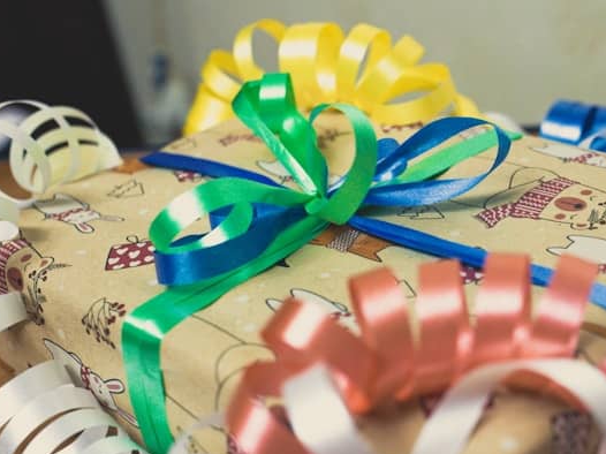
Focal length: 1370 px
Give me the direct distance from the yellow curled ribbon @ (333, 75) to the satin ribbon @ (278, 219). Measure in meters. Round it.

0.11 m

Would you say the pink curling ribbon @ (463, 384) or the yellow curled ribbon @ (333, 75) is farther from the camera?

the yellow curled ribbon

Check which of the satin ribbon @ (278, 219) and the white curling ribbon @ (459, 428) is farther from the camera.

the satin ribbon

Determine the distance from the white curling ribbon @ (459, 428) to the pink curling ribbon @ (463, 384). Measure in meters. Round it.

0.01 m

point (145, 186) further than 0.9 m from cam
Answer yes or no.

no

